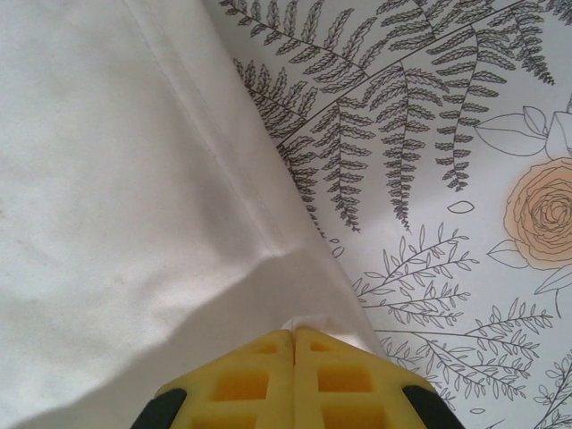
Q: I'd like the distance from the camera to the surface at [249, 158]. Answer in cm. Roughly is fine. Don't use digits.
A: Ten centimetres
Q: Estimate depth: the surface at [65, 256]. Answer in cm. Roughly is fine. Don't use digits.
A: Eleven centimetres
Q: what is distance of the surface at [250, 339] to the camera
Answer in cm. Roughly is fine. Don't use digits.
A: Twelve centimetres
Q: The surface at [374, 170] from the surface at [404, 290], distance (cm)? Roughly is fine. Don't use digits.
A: Five centimetres
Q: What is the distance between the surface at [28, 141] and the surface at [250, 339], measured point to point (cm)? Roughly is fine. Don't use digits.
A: Nine centimetres
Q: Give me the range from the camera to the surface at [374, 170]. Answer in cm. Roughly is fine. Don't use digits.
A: Twelve centimetres
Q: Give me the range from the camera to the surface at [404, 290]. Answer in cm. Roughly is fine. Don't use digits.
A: Thirteen centimetres
